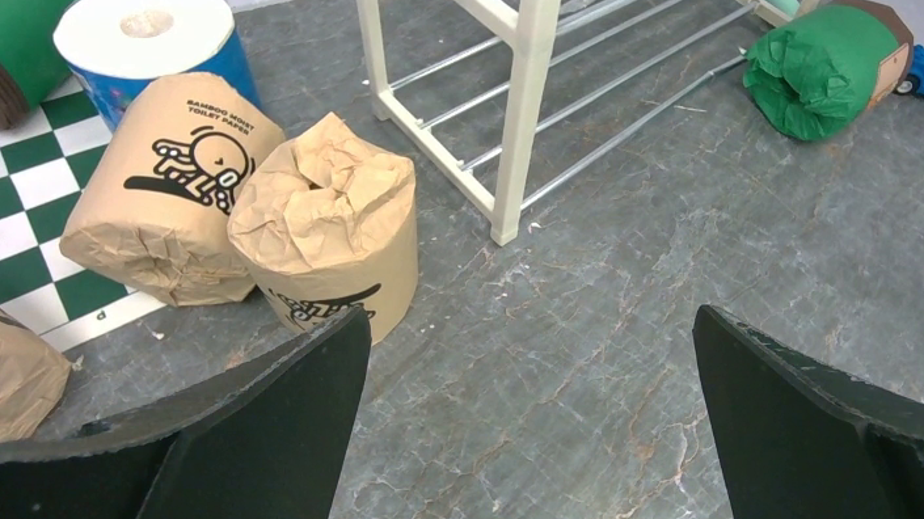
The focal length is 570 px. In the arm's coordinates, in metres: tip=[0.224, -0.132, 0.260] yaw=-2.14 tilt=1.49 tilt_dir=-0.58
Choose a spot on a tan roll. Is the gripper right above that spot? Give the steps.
Tan roll: at (195, 136)
Going straight down, the gripper lands at: (491, 507)
Gap right in the image: about -0.196 m
Gap up in the image: about 0.188 m
Image right, in the arm's axes = (cos(yaw), sin(yaw)) = (cos(-2.14), sin(-2.14)) = (-0.539, -0.842)
Image up, in the arm's axes = (-sin(yaw), cos(yaw)) = (0.842, -0.539)
Move = gap right * image right + gap up * image up = -0.196 * (-0.539, -0.842) + 0.188 * (0.842, -0.539) = (0.264, 0.064) m
Target = tip + move = (0.224, -0.132) + (0.264, 0.064) = (0.488, -0.068) m
Distance to move = sqrt(0.264^2 + 0.064^2) = 0.272 m
Lined up (within 0.02 m)? 0.272 >= 0.02, so no
